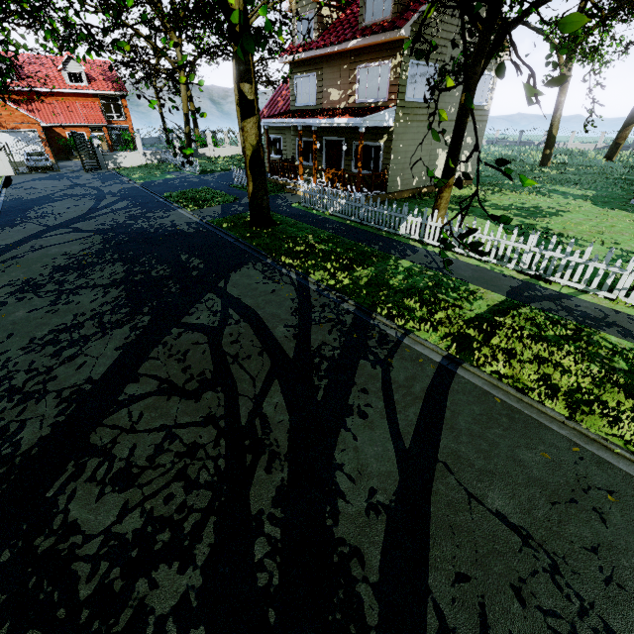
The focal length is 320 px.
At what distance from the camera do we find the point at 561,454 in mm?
4016

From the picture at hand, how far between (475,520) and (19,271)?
11.9 meters

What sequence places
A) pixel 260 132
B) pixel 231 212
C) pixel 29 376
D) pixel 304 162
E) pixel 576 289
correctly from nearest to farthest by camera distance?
pixel 29 376 → pixel 576 289 → pixel 260 132 → pixel 231 212 → pixel 304 162

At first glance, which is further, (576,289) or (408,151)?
(408,151)

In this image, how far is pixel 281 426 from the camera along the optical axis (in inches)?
171

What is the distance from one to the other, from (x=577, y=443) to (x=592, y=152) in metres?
46.7

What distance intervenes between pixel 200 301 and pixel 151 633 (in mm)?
5763

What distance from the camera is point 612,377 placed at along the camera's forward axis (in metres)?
5.09

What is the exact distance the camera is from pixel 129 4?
5.64m

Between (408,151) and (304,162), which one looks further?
(304,162)

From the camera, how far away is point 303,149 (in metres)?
19.2

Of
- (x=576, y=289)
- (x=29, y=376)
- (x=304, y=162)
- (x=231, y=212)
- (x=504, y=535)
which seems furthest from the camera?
(x=304, y=162)

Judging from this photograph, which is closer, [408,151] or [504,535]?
[504,535]

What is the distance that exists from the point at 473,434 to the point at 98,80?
49629 mm

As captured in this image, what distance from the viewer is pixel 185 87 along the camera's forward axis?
27.9m

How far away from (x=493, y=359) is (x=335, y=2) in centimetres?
1881

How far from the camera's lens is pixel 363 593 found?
2.81 meters

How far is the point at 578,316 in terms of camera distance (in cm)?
658

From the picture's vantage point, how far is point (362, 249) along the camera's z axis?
1009 centimetres

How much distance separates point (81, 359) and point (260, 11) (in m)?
5.78

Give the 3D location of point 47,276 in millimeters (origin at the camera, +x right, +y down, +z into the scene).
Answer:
(-7272, -1081, 8539)

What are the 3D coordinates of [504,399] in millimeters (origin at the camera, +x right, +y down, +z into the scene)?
(2852, 1257, 4816)

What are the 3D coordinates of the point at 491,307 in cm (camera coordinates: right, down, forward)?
(384, -21, 696)
